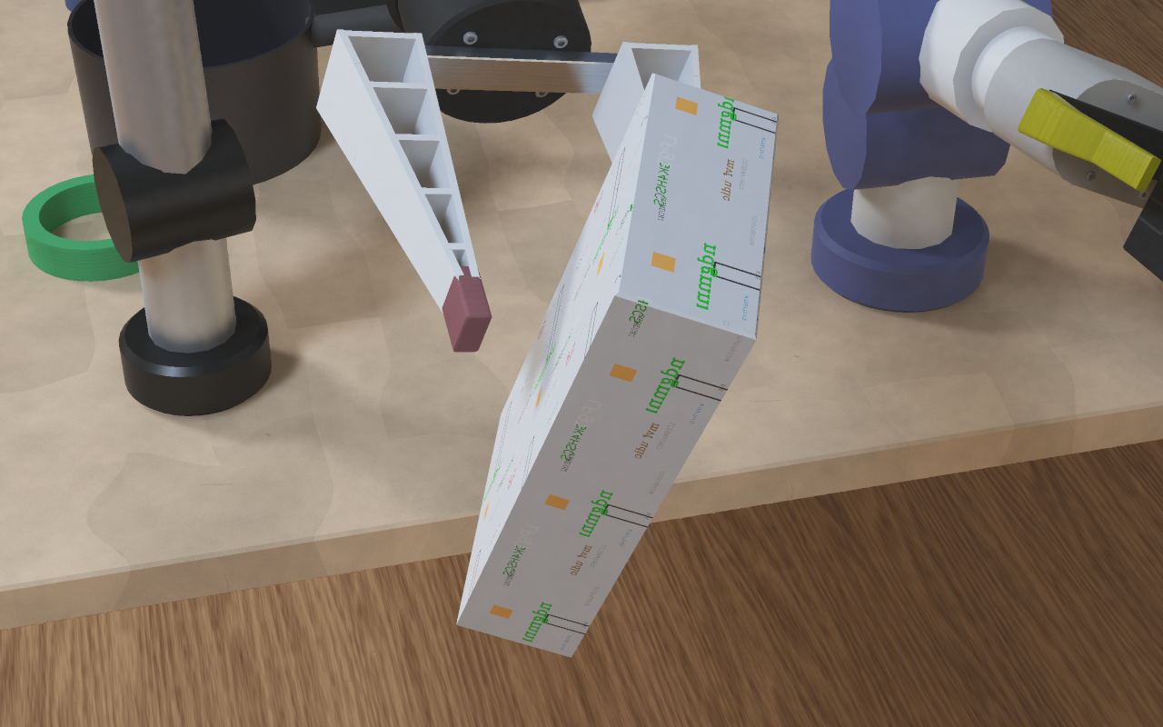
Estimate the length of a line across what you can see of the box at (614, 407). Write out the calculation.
True size ≈ 19.6 cm
Endpoints: (511, 640), (749, 104)
Size in pixels = √((749 − 511)² + (640 − 104)²) = 586 px
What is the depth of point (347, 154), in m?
0.654
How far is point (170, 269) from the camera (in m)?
1.072
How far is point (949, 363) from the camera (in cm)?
116.2
